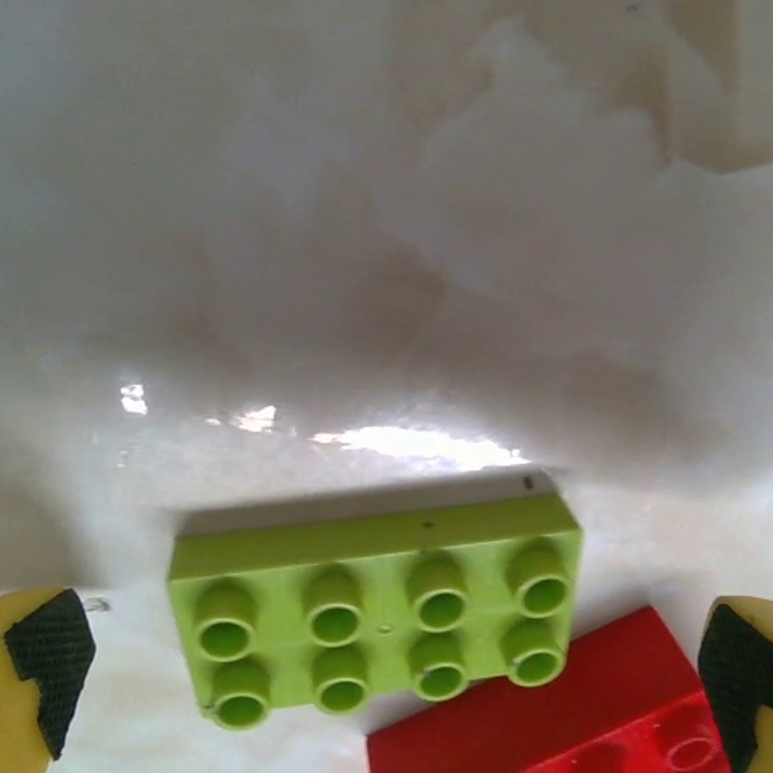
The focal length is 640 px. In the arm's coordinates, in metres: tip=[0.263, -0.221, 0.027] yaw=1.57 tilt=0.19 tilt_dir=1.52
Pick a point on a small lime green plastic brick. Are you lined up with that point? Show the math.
Small lime green plastic brick: pixel (338, 612)
Where the gripper would land: (385, 594)
Offset right in the picture ≈ -0.007 m
Offset up in the picture ≈ -0.002 m
Picture right, in the arm's axes = (cos(yaw), sin(yaw)) = (cos(1.57), sin(1.57)) = (0.001, 1.000)
Picture up, in the arm's axes = (-sin(yaw), cos(yaw)) = (-1.000, 0.001)
Move = offset right × picture right + offset up × picture up = -0.007 × (0.001, 1.000) + (-0.002) × (-1.000, 0.001) = (0.002, -0.007) m
New position = tip + move = (0.263, -0.221) + (0.002, -0.007) = (0.265, -0.228) m
Distance to move = √(0.002² + (-0.007)²) = 0.007 m
Lined up (within 0.02 m)? 0.007 < 0.02, so yes
